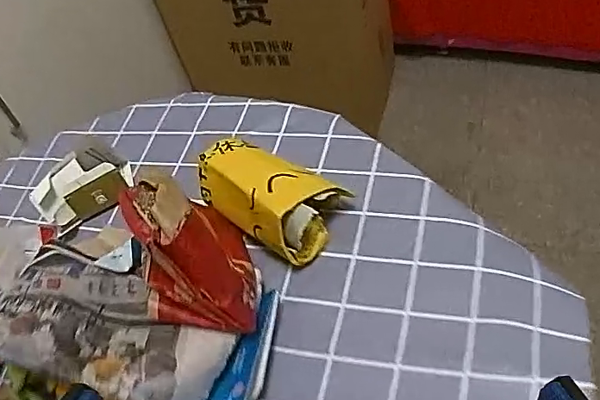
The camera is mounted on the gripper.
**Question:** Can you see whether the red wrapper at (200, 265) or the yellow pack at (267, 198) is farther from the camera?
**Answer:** It's the yellow pack.

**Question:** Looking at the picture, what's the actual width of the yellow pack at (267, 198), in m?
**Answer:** Approximately 0.052 m.

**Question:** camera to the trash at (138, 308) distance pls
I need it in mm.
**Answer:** Roughly 278 mm.

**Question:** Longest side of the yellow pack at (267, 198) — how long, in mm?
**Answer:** Estimated 96 mm.

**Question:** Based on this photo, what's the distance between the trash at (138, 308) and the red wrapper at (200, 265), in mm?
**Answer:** It comes to 59 mm.

